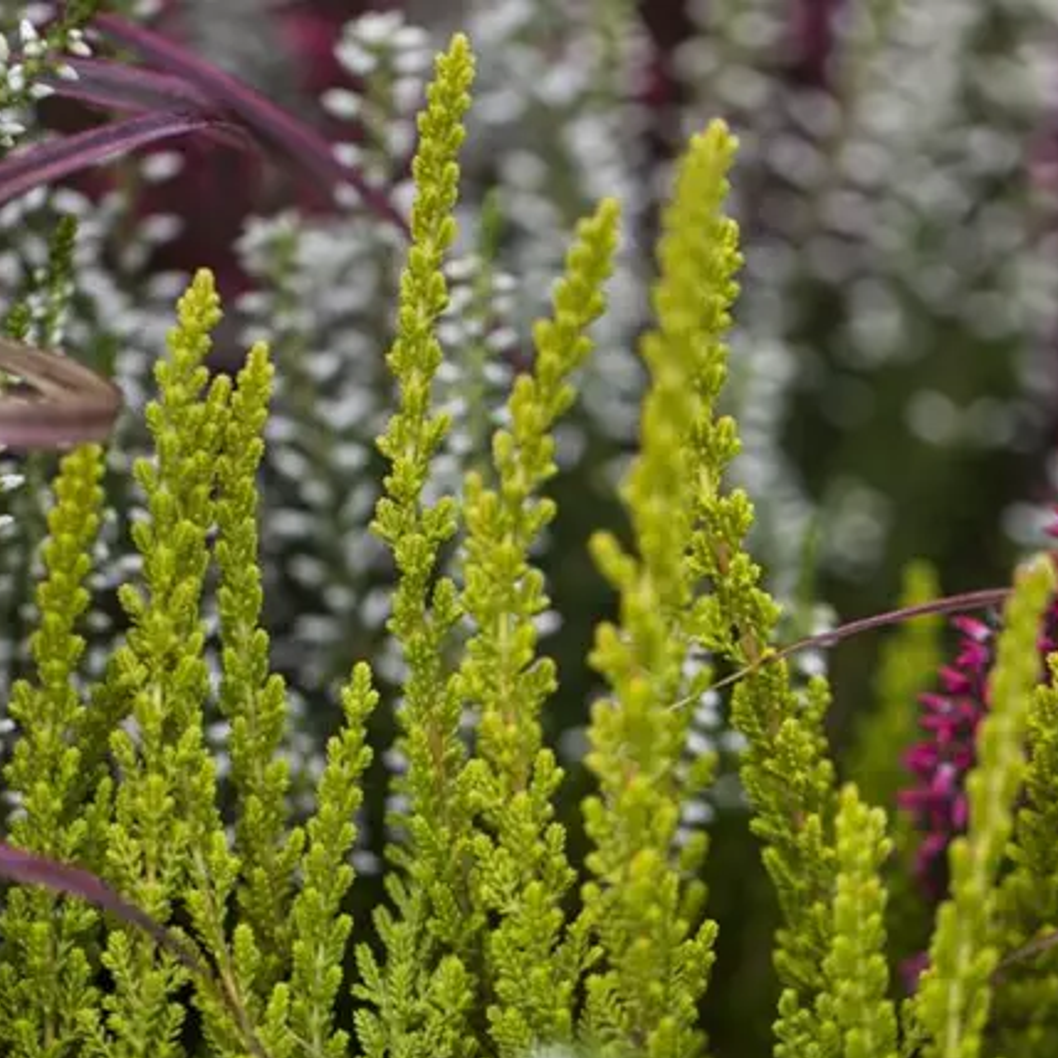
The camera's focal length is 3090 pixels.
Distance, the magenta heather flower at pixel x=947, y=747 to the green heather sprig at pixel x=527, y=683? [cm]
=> about 8.4 cm
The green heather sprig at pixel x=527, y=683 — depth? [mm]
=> about 455 mm
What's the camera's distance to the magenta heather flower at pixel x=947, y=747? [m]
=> about 0.502 m
